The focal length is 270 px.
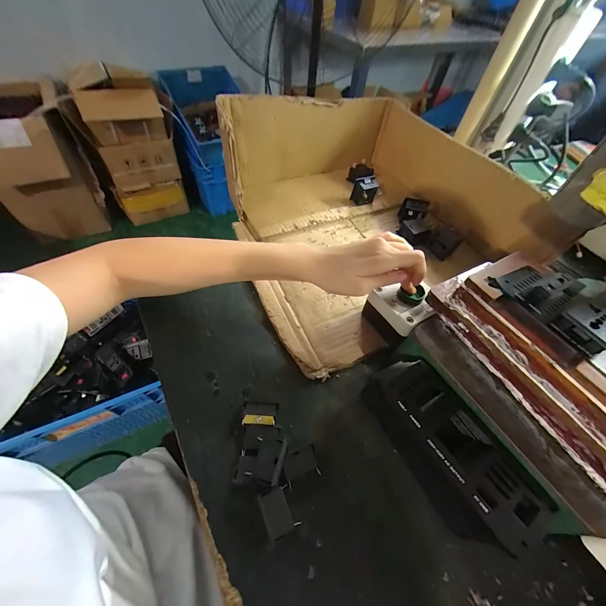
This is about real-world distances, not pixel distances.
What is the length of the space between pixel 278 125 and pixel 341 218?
0.18 metres

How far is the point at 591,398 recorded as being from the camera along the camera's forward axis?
204 millimetres

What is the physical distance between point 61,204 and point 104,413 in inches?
35.53

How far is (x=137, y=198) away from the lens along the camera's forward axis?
4.155ft

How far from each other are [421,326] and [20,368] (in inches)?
13.82

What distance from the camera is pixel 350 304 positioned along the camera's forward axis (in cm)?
37.0

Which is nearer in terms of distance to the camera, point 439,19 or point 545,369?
point 545,369

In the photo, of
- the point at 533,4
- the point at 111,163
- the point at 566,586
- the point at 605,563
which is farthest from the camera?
the point at 111,163

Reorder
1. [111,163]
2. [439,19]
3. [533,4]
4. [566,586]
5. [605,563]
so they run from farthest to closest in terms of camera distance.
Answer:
[439,19]
[111,163]
[533,4]
[566,586]
[605,563]

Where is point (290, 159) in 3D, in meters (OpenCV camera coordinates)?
(-0.024, -0.271, 0.511)

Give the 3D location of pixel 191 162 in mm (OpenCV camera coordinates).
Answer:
(-496, -621, 1200)

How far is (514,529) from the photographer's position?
0.20 metres

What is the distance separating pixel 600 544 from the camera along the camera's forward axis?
200 mm

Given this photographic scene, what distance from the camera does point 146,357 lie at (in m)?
0.80

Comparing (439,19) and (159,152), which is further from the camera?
(439,19)

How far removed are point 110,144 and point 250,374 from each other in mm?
1212

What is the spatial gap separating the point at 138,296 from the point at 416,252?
29.8 cm

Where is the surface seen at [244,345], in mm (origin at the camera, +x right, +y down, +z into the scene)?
(-69, 50, 316)

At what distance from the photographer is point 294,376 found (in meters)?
0.31

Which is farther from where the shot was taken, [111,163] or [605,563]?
[111,163]

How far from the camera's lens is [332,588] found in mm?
209

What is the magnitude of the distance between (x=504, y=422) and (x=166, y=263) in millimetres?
348

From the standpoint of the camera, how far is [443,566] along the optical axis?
8.78 inches
